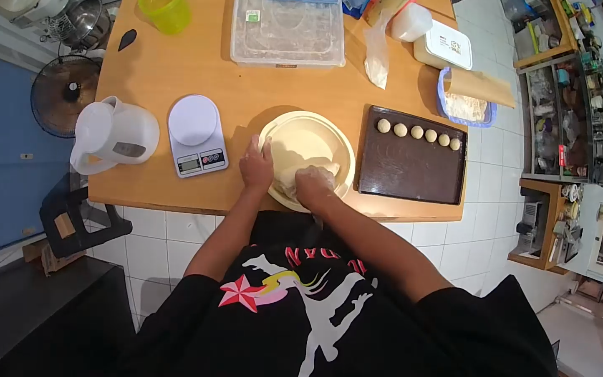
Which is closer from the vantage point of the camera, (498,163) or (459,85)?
(459,85)

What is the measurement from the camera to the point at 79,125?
367mm

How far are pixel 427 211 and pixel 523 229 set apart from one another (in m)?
1.899

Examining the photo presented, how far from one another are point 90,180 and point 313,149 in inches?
25.90

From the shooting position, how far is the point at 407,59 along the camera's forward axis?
668 mm

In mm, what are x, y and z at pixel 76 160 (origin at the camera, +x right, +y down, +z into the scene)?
(-469, -51, 380)

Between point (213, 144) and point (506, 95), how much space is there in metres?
0.917

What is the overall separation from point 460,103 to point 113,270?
1960 millimetres

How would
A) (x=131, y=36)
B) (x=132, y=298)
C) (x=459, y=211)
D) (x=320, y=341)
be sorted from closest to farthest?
(x=320, y=341) < (x=131, y=36) < (x=459, y=211) < (x=132, y=298)

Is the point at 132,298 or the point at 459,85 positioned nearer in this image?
the point at 459,85

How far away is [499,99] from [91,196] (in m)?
1.289

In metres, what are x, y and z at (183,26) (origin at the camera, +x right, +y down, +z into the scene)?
(-0.326, -0.444, 0.553)

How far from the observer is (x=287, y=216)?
534mm

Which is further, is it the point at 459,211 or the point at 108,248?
the point at 108,248

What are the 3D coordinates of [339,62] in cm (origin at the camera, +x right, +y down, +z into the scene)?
(9.5, -31.2, 57.8)

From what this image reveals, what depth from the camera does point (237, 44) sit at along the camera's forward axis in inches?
21.38

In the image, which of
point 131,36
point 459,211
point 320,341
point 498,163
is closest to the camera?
point 320,341

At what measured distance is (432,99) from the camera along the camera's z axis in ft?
2.237

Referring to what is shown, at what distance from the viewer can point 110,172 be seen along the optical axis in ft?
1.872

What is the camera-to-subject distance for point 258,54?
553 mm

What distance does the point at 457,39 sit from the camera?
0.588 metres

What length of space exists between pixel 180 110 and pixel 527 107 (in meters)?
2.584

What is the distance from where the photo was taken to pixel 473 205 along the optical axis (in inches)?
61.06
